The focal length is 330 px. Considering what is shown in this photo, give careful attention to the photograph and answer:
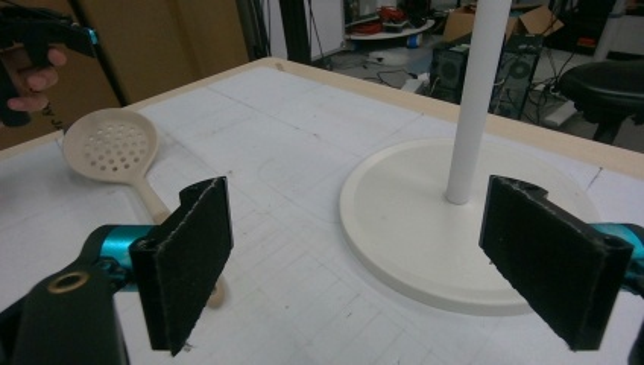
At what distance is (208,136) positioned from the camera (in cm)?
45.7

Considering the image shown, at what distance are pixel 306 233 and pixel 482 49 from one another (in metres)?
0.191

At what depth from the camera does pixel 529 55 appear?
145.6cm

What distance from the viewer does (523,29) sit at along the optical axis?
215.3 cm

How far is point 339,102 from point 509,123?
0.762ft

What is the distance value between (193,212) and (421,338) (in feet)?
0.597

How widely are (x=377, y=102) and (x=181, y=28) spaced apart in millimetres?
1545

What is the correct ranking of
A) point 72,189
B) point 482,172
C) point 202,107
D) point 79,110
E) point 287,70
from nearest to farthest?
1. point 482,172
2. point 72,189
3. point 202,107
4. point 287,70
5. point 79,110

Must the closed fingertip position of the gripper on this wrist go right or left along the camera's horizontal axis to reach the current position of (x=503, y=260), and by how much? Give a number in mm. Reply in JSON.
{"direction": "right", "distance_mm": 42}

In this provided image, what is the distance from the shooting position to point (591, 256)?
0.211ft

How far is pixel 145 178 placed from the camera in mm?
386

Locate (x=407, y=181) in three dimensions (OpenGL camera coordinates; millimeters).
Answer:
(82, 0, -312)

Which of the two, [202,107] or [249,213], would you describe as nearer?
[249,213]

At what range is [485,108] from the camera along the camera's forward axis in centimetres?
23.2

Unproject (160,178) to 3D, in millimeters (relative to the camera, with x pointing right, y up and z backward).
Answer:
(-188, 4, -384)

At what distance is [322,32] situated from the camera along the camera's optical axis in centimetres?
264.2

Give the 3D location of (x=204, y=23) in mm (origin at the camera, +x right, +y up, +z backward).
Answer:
(-613, 828, -1718)

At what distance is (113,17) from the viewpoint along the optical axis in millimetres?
1425

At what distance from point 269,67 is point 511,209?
2.112 ft

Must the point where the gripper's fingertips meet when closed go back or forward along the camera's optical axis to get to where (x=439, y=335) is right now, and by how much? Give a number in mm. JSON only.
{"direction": "forward", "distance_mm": 93}

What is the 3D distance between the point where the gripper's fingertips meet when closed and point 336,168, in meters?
0.251

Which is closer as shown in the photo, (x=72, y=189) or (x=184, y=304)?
(x=184, y=304)

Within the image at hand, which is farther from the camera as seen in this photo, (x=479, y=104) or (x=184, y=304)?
(x=479, y=104)

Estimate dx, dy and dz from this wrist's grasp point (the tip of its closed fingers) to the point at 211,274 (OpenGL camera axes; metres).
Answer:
(-0.037, -0.017, 0.027)

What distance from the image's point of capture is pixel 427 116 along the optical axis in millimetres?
436

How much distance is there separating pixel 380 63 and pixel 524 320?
100.64 inches

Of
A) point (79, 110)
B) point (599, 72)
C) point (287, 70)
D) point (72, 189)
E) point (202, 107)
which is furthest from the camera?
point (79, 110)
